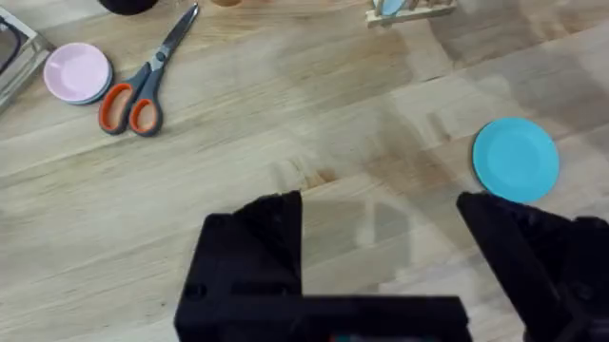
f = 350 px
<question>What gripper opening do I need for the pink dish seen at column 75, row 73? (in meters)</question>
<answer>0.09</answer>
